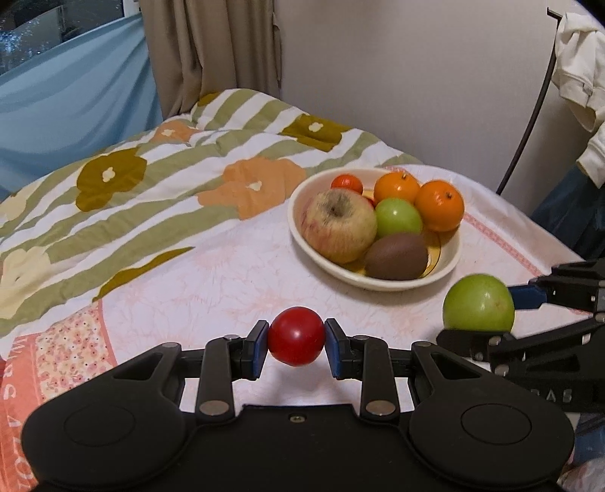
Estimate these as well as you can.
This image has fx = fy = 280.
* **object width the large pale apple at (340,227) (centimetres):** 7.2
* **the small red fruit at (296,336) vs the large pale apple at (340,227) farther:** large pale apple
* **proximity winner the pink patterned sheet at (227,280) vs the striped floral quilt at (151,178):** pink patterned sheet
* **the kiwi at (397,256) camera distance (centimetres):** 24.4
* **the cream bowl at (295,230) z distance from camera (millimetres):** 281
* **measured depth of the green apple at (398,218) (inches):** 10.7
